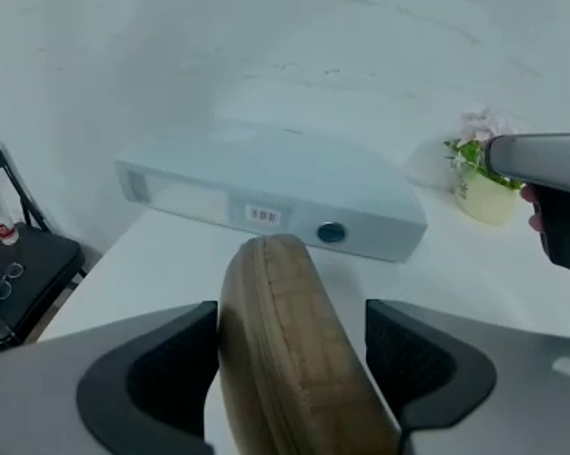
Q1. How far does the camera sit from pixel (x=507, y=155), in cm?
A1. 9.3 centimetres.

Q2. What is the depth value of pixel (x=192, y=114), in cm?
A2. 39.5 centimetres.

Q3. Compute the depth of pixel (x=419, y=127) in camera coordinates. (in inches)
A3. 14.8 inches.

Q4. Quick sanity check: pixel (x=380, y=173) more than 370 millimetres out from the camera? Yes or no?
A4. No.

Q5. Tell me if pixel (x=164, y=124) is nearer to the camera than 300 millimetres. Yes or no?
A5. No.

